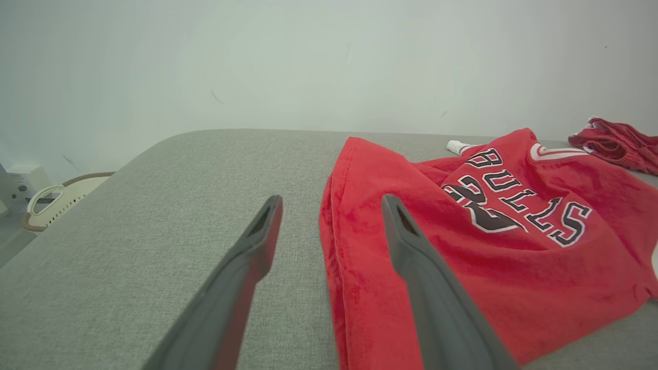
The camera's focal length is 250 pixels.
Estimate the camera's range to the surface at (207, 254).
Close to 20.5 cm.
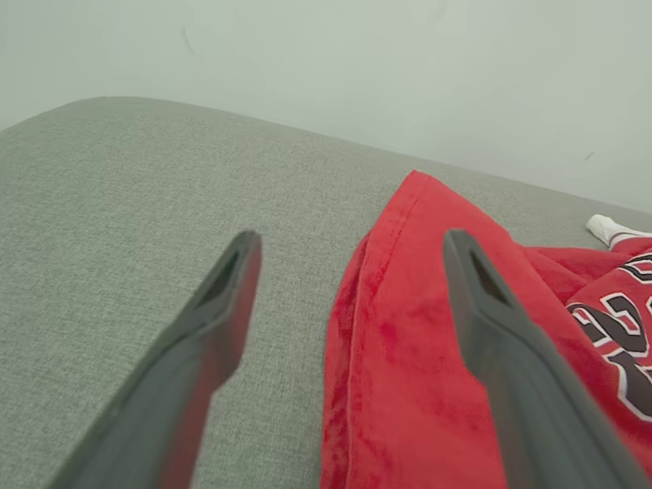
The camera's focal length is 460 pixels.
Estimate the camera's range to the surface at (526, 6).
Close to 50.6 cm.
